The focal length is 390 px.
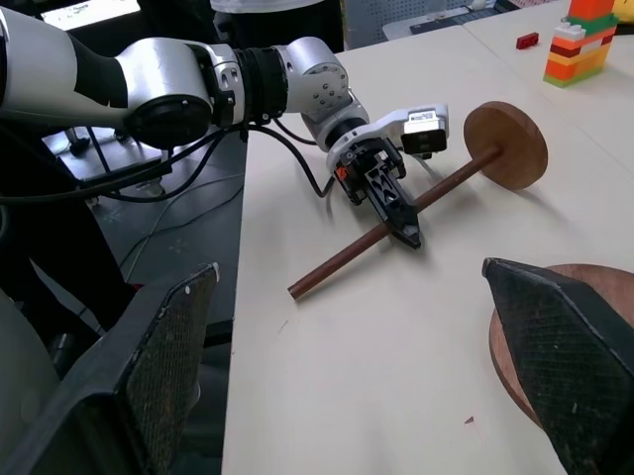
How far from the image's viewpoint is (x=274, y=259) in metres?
0.369

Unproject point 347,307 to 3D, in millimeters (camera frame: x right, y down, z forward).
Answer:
(29, 57, 317)

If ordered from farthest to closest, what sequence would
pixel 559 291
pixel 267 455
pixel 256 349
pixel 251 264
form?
1. pixel 251 264
2. pixel 256 349
3. pixel 267 455
4. pixel 559 291

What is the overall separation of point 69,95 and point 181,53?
0.289 ft

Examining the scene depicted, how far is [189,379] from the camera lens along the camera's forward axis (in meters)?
0.082

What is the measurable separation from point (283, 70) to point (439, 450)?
310 mm

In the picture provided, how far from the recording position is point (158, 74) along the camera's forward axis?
284 mm

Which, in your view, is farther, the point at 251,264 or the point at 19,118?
the point at 251,264

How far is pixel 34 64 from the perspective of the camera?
23.7 centimetres

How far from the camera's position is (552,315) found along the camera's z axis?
0.075 m

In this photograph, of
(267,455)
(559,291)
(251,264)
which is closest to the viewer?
(559,291)

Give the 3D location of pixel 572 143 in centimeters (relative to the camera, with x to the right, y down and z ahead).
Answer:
(27.1, -9.8, 40.1)

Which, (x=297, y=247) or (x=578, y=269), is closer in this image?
(x=578, y=269)

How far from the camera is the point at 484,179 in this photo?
1.268ft

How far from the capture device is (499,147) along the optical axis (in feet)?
1.141

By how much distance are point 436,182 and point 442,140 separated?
5.9 centimetres

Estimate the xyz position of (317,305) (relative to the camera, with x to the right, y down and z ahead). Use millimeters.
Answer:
(5, 56, 324)

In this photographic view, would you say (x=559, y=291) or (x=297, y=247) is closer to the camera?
(x=559, y=291)

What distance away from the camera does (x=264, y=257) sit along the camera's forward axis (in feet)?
1.225

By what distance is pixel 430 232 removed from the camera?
0.353 m

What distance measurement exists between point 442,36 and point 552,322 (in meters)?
0.714

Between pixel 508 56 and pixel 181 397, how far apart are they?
0.654 metres

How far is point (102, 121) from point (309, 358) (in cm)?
23.3
